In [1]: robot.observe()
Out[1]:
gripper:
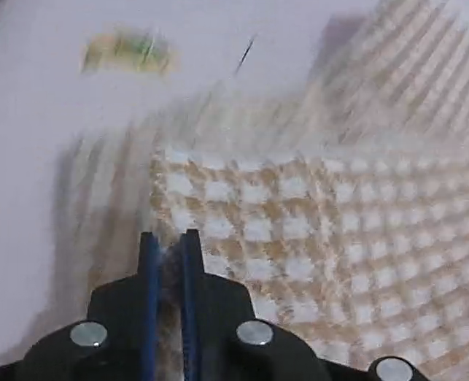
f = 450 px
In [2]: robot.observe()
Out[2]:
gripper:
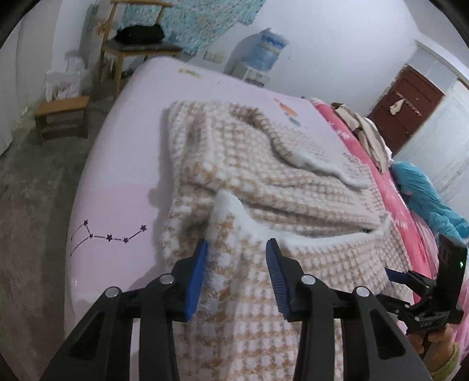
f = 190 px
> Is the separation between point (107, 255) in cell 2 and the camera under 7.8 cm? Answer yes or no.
no
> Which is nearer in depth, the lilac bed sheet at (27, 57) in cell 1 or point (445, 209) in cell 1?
The closer one is point (445, 209) in cell 1.
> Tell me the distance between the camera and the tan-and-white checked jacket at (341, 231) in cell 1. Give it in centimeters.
It's roughly 19.1 cm from the lens.
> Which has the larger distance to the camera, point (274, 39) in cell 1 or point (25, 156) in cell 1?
Looks like point (274, 39) in cell 1.
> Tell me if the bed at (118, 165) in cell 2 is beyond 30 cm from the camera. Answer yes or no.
no
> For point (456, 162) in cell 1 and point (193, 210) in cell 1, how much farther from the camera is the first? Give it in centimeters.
5.4 cm.
